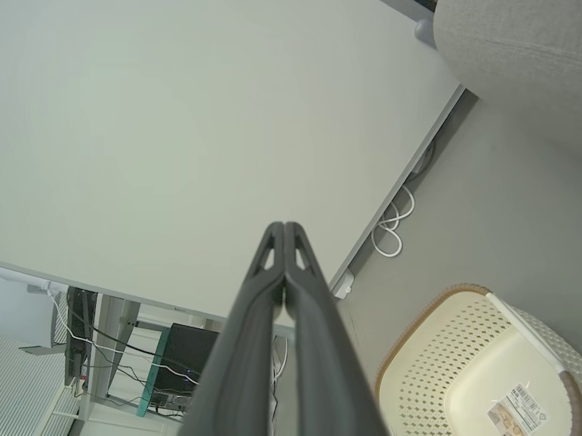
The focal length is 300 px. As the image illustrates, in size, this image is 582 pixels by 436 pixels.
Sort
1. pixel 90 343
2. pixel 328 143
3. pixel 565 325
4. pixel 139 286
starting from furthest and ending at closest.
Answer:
pixel 90 343 > pixel 139 286 > pixel 328 143 > pixel 565 325

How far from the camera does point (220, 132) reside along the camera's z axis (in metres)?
0.673

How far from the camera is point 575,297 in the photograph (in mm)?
416

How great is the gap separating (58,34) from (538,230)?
950mm

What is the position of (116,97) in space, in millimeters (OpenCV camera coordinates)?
(-371, -258, 614)

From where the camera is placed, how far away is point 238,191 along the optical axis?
0.754 m

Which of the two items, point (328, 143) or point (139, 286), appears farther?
point (139, 286)

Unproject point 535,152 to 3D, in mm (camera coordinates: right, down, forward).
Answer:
(453, -122, 539)

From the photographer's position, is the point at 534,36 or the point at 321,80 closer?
the point at 534,36

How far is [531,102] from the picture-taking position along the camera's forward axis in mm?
262

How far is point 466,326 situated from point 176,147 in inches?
26.75

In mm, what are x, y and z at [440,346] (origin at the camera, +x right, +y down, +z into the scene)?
(253, 218, 499)

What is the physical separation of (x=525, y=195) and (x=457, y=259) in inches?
6.96

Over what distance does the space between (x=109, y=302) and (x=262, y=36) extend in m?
1.001

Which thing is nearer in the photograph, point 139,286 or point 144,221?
point 144,221

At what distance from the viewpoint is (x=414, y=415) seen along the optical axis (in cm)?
50.4

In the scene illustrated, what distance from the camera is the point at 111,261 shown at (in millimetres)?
829

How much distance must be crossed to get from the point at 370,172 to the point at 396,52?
0.897ft

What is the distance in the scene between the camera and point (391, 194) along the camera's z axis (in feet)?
2.626

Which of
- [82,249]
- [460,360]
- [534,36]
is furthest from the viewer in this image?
[82,249]

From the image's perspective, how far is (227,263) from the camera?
0.869m

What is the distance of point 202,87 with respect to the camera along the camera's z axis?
0.621 meters

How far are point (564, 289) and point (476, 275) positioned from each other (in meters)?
0.152
